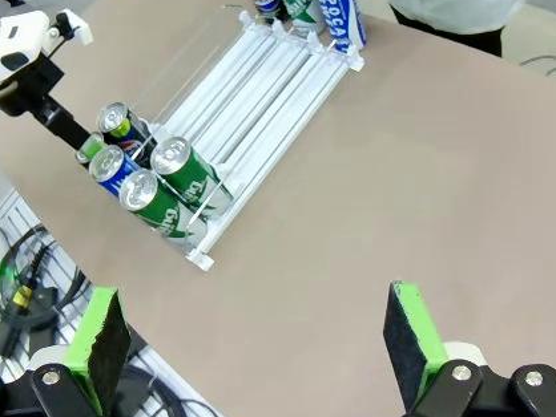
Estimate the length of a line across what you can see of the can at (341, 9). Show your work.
True size ≈ 4.9 cm
Endpoints: (323, 14), (357, 5)
Apparent size = √((357 − 323)² + (14 − 5)²) = 35 px
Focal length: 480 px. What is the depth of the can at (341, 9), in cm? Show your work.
Depth = focal length × true size ÷ apparent size = 480 × 4.9 ÷ 35 = 67.2 cm
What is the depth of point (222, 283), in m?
0.596
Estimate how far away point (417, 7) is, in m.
0.928
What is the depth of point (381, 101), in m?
0.662
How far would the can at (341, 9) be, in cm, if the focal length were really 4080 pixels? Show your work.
Depth = focal length × true size ÷ apparent size = 4080 × 4.9 ÷ 35 = 571.2 cm
